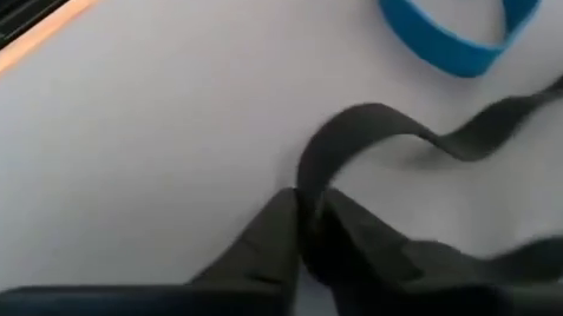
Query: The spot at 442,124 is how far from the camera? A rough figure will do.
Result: Approximately 13 cm
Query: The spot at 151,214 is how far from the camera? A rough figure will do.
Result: Approximately 11 cm
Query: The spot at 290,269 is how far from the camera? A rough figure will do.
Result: Approximately 7 cm
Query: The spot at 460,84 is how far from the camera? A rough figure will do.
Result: Approximately 14 cm
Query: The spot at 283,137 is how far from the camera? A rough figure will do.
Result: Approximately 12 cm
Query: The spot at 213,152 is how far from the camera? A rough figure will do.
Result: Approximately 12 cm
